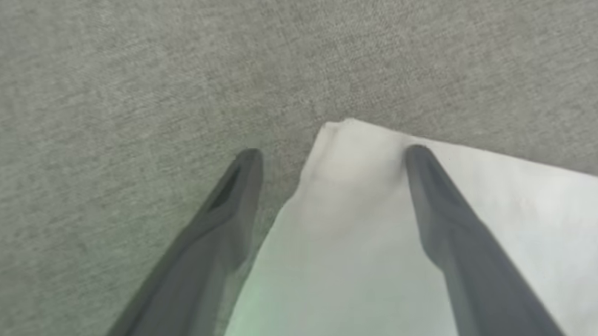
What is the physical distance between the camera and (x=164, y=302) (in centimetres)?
6.8

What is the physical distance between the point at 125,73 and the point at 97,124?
19 millimetres

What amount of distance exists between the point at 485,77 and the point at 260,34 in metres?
0.079

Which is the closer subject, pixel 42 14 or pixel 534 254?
pixel 534 254

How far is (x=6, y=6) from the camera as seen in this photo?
0.133 meters

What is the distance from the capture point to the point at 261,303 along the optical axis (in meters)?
0.119

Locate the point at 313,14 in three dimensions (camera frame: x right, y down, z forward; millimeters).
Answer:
(5, -53, 121)

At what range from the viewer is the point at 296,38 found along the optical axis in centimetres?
12.1

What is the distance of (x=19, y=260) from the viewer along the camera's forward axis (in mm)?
128

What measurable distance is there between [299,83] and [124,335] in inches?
3.30

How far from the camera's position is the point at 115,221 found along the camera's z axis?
0.412 ft

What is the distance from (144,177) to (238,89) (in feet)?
0.135

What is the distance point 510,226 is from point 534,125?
3.6 centimetres

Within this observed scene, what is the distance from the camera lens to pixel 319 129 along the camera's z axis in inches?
4.72

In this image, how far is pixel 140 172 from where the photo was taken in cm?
12.5

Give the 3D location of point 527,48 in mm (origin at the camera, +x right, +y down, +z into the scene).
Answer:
(80, -42, 114)

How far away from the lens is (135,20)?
127 millimetres

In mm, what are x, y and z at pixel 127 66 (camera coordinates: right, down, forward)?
(-57, -34, 127)

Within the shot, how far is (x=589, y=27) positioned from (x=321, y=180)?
11.1 cm

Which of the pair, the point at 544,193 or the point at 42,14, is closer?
the point at 544,193
